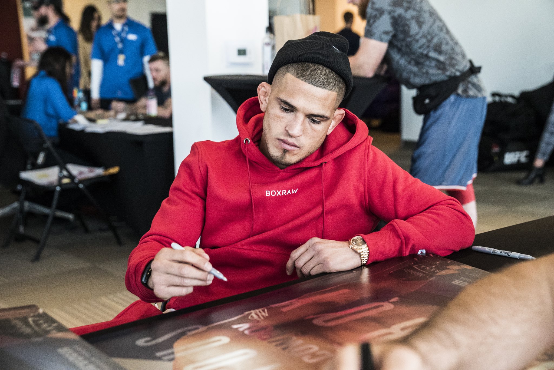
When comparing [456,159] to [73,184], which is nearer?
[456,159]

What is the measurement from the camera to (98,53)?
16.4 feet

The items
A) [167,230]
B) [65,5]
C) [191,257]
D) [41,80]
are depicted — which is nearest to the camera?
[191,257]

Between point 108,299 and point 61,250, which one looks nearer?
point 108,299

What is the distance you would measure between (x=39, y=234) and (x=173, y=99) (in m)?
1.80

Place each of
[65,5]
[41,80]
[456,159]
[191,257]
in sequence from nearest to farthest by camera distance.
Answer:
1. [191,257]
2. [456,159]
3. [41,80]
4. [65,5]

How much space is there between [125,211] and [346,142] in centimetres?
255

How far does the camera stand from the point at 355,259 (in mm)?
1020

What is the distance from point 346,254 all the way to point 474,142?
60.5 inches

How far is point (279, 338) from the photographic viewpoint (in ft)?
2.22

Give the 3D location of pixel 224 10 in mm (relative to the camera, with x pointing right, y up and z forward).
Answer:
(-249, 834, 2443)

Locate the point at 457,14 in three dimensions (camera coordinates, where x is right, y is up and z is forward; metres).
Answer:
(2.24, 2.12, 6.38)

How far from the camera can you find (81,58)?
7.92 metres

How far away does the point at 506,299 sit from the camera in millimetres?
523

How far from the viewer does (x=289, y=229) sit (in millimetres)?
1261

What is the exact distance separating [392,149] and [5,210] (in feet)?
15.5

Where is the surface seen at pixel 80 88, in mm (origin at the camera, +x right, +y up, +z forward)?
(-2723, 1338, 7082)

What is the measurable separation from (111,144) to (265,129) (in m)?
2.48

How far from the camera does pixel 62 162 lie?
3.13m

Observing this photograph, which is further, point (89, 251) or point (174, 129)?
point (89, 251)

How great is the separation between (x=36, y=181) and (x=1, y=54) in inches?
253

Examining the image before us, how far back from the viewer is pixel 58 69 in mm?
4023

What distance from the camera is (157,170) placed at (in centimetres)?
303
